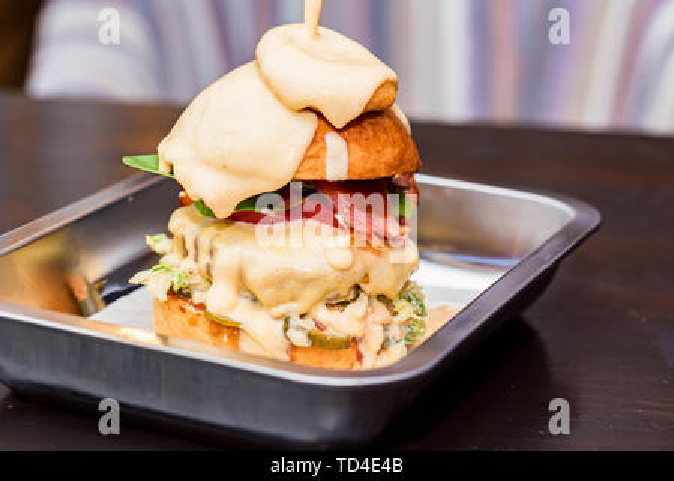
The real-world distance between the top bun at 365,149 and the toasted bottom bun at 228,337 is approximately 10.3 centimetres.
